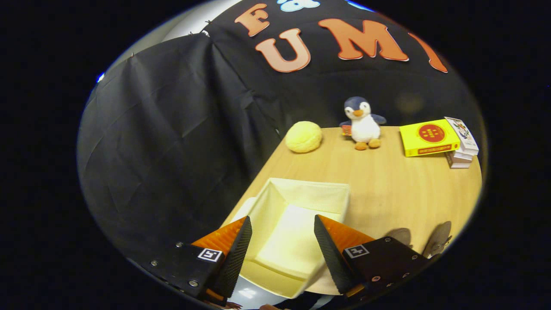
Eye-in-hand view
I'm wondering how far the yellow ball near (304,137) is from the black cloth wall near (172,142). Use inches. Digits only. 28.4
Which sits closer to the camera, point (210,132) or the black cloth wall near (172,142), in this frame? black cloth wall near (172,142)
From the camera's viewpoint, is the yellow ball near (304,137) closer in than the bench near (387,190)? no
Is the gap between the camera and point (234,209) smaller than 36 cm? no
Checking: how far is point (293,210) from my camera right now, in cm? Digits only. 39.3
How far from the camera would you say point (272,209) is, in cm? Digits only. 35.4
